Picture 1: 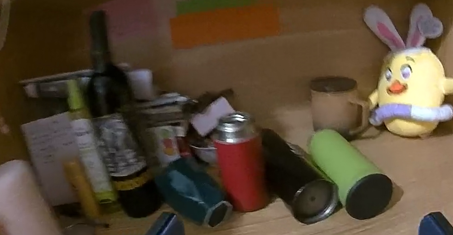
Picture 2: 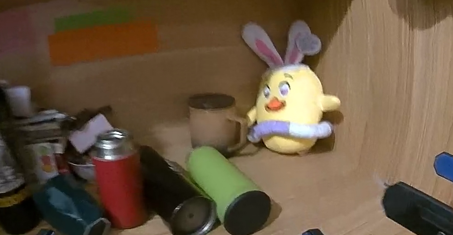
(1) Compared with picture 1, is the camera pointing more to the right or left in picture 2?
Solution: right
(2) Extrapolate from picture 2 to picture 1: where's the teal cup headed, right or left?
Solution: right
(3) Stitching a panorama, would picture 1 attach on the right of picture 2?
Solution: no
